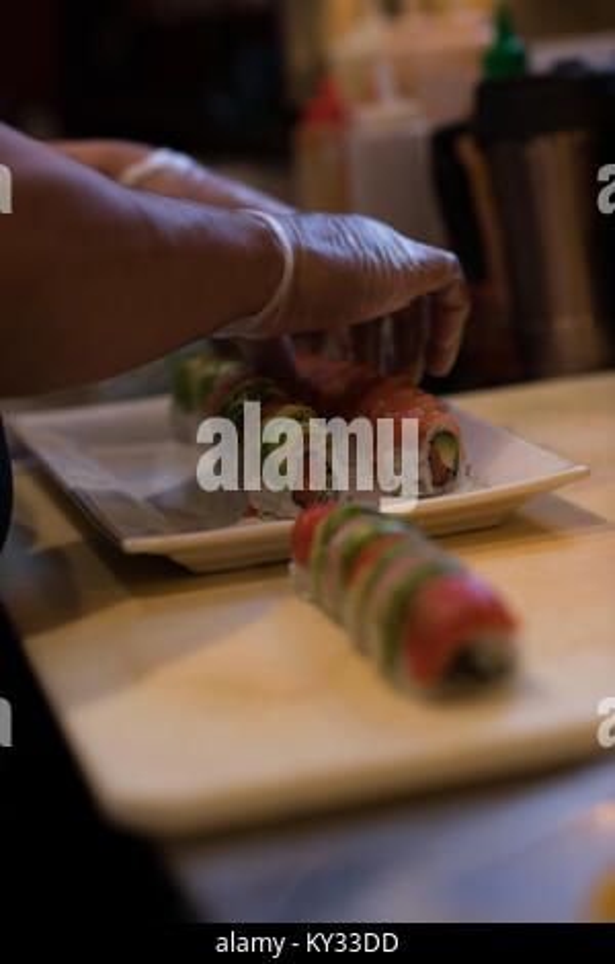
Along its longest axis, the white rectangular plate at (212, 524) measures 28.0 cm.
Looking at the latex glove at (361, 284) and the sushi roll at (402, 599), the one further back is the latex glove.
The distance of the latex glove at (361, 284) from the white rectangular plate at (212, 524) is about 14.9 cm.
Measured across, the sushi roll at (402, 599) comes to 5.1 cm.
